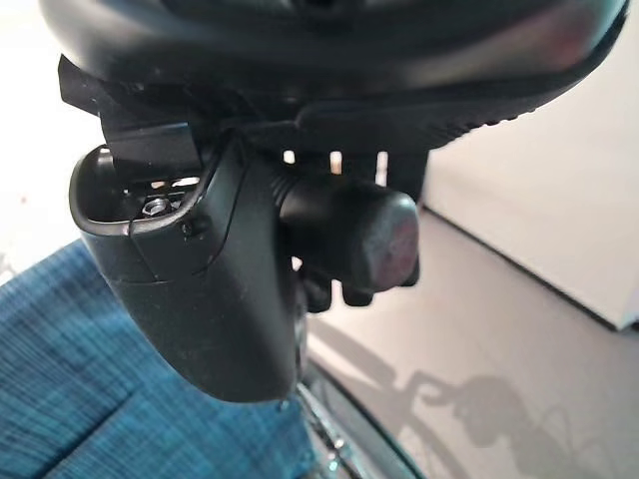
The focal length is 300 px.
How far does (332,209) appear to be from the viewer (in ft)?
0.264

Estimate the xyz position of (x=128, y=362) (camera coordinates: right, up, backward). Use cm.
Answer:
(-9.0, -5.4, -14.3)

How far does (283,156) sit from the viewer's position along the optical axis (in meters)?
0.087

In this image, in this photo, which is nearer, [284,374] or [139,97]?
[139,97]

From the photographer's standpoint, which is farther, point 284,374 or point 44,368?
point 44,368

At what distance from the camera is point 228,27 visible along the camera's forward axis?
40 millimetres

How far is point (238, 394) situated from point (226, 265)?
1.57 inches

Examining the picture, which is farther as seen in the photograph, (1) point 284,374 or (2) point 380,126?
(1) point 284,374

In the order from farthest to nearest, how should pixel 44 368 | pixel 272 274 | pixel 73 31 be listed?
pixel 44 368 > pixel 272 274 > pixel 73 31

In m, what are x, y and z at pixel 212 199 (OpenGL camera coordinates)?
(-0.019, 0.009, -0.055)

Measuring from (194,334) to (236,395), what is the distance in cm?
2.4

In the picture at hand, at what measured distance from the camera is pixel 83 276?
5.08 inches

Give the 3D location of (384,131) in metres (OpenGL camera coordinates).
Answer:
(0.013, 0.023, -0.059)

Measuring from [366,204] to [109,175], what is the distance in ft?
0.188

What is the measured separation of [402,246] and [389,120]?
3.8 centimetres

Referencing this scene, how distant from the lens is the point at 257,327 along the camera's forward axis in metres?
0.072

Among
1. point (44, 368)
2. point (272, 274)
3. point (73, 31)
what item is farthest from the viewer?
point (44, 368)

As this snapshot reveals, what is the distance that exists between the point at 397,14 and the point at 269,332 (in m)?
0.068

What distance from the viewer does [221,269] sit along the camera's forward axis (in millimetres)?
61

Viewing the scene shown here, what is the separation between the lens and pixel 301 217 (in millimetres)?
84

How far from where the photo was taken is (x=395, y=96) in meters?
0.050

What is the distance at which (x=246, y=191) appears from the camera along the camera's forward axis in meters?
0.064
